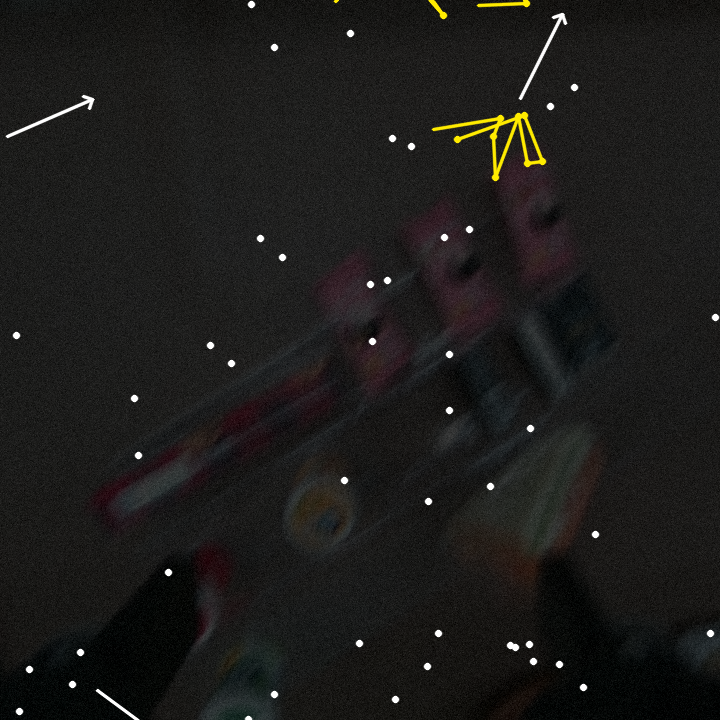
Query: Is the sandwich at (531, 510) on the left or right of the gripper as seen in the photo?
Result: right
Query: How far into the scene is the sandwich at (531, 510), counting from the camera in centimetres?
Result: 40.3
